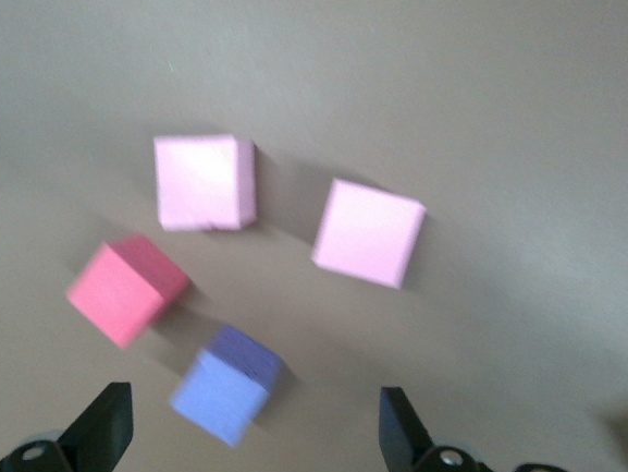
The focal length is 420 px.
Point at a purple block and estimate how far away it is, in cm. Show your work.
Location: (229, 383)
Opposite edges: (201, 426), (255, 341)
Size in pixels = sqrt((255 - 201)**2 + (426 - 341)**2) = 101 px
Actual size ~ 8.3 cm
Distance = focal length * actual size / size in pixels = 420 * 8.3 / 101 = 34.5 cm
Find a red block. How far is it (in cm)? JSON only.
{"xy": [126, 289], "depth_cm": 32.7}
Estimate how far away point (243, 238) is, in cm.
36.7
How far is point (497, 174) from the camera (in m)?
0.328
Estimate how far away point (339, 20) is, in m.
0.324
